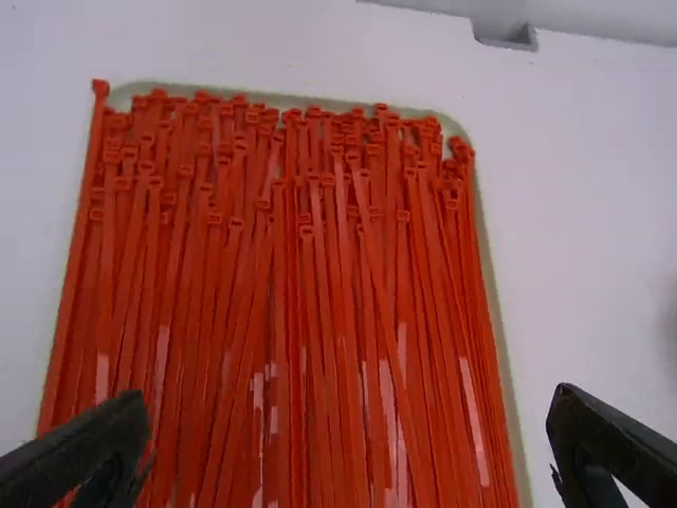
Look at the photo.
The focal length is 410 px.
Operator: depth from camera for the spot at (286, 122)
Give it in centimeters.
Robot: 28.4 cm
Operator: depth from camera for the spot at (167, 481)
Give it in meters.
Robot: 0.204 m
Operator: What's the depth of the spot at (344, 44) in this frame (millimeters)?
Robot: 338 mm
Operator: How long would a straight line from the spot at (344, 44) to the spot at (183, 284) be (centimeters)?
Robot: 23.5 cm
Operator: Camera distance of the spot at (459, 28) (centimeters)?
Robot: 37.6 cm
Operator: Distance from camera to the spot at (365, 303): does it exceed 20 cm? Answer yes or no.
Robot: yes
